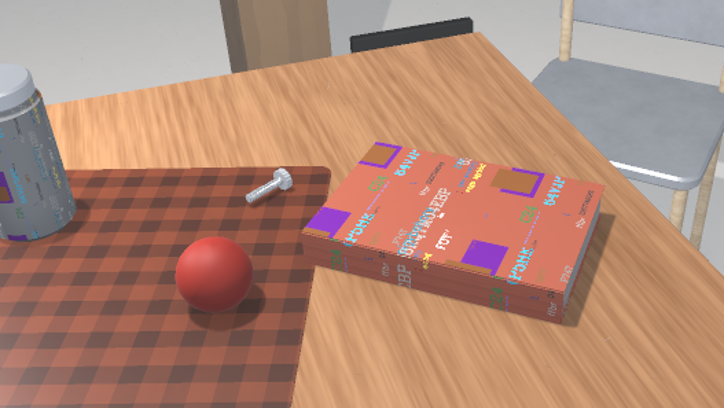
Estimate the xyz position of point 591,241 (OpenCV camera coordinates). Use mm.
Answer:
(187, 30, 686)

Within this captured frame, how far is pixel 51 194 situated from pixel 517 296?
1.273ft

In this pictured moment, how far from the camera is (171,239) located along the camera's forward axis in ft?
2.389

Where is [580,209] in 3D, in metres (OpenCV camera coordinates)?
(0.174, 0.004, 0.673)

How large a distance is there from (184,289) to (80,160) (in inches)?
11.10

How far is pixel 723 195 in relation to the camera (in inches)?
90.90

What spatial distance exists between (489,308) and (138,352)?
25.4 cm

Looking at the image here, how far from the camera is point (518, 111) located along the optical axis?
869 mm

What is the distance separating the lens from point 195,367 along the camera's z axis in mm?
606

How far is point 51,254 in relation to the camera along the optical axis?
0.722 m

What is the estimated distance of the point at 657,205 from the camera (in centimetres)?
229.3

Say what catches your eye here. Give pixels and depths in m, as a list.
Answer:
- bolt [278, 180]: 0.768 m
- ball [215, 274]: 0.615 m
- jar [10, 151]: 0.685 m
- book [459, 230]: 0.662 m

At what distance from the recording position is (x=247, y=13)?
2273mm

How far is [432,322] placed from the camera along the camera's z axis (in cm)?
62.6
